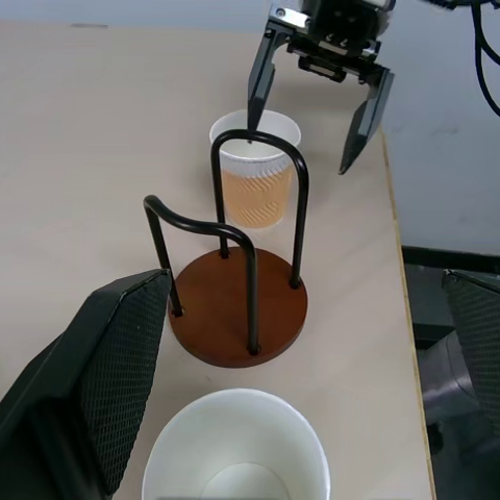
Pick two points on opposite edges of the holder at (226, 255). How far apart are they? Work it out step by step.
True span ≈ 15.6 cm
Opposite edges: (226, 131), (226, 367)
Span in the image = 367 - 131 = 236 px
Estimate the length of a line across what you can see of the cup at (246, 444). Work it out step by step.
True span ≈ 7.0 cm
Opposite edges: (155, 444), (320, 444)
Span in the image = 320 - 155 = 165 px
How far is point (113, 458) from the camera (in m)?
0.07
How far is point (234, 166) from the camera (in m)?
0.32
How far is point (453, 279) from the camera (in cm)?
10.0
